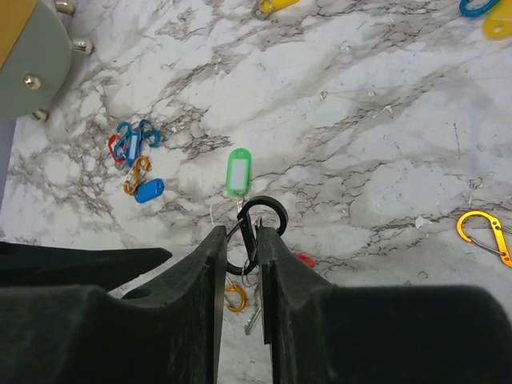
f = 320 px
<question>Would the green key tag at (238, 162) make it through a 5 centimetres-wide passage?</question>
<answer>yes</answer>
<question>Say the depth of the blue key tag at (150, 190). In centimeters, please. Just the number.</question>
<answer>37.8</answer>
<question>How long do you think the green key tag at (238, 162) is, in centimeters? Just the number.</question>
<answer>4.8</answer>
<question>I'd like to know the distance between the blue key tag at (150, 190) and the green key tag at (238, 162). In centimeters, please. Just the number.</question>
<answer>13.2</answer>
